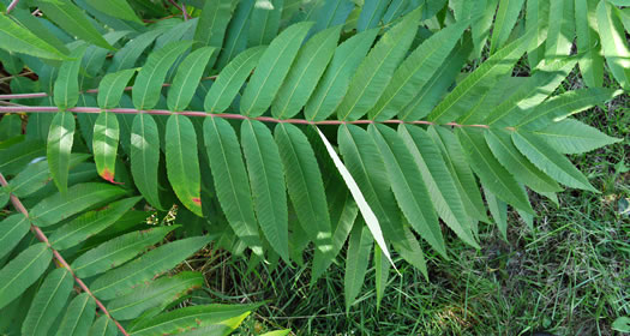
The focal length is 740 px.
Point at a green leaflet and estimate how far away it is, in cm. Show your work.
Location: (267, 184)
Edges: (253, 120), (285, 259)
Size in the image = sqrt((285 - 253)^2 + (259 - 120)^2) = 143 px
Physical size: about 10.0 cm
Distance = focal length * physical size / size in the image = 740 * 10.0 / 143 = 51.7 cm
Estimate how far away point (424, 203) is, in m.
0.517
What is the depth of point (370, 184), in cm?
52.5
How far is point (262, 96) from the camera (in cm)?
53.0
